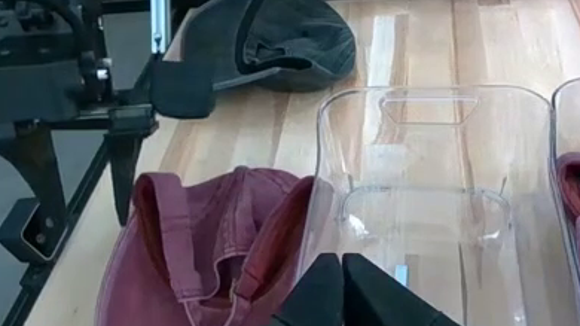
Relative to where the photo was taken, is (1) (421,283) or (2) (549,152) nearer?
(2) (549,152)

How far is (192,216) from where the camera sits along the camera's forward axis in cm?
43.3

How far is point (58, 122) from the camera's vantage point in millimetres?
321

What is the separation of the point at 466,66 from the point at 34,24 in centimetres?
43.5

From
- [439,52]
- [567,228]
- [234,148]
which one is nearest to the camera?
[567,228]

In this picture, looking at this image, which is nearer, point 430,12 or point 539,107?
point 539,107

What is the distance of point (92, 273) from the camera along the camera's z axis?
0.43 metres

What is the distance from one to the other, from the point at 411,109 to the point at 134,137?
206mm

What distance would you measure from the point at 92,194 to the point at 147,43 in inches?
10.88

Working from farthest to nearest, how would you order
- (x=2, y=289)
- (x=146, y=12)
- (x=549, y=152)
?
(x=2, y=289), (x=146, y=12), (x=549, y=152)

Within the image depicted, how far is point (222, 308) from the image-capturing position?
0.37 m

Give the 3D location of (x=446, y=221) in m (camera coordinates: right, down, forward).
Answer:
(0.135, 0.050, 0.412)

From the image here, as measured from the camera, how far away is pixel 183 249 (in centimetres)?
37.8

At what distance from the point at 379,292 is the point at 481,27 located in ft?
1.94

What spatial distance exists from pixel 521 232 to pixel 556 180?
0.10 m

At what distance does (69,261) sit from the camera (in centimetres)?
44.9

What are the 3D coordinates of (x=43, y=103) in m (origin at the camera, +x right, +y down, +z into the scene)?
(-0.141, -0.034, 0.283)

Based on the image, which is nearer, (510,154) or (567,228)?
(567,228)

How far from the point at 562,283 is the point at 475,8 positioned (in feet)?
1.31

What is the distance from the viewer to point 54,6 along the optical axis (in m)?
0.29

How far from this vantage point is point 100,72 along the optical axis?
12.20 inches

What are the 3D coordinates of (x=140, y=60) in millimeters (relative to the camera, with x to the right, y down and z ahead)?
(-201, -137, 669)

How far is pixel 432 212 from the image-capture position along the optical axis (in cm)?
42.1
